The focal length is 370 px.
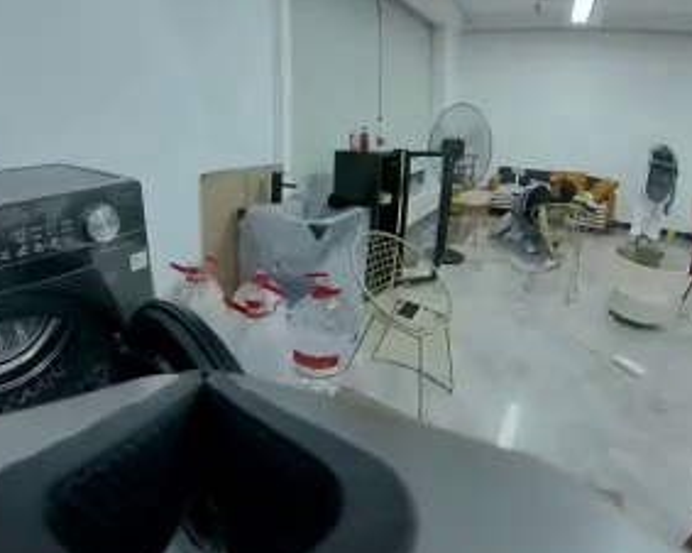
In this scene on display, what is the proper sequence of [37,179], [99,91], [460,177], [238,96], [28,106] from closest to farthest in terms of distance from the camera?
[37,179]
[28,106]
[99,91]
[238,96]
[460,177]

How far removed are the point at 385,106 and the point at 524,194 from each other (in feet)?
5.667

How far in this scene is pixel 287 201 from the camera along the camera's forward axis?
6.910 ft

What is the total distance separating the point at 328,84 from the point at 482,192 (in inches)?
113.09

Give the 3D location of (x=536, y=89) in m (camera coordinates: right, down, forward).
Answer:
(2.875, -2.446, 4.971)

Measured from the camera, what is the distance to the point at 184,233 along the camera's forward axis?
1651mm

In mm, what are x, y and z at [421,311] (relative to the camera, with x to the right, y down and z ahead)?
(352, 166, 1839)

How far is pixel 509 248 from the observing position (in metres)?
4.289

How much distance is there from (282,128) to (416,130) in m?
3.003

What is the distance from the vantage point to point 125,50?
42.97 inches

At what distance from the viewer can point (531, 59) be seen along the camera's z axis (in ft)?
15.938

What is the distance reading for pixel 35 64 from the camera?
0.804m

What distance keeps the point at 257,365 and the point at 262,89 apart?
4.951 ft

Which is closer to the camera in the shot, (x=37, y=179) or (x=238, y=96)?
(x=37, y=179)

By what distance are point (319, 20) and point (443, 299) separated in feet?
7.491

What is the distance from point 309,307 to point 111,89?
120.1 cm

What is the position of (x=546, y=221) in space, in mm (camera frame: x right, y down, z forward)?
(2038, -472, 3805)

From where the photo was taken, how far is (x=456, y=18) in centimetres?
488.9

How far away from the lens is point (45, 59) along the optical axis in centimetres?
82.9

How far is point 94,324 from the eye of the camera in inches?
22.85

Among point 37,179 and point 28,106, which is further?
point 28,106

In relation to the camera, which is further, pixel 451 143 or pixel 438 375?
pixel 451 143

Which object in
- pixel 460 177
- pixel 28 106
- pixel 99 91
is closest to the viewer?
pixel 28 106
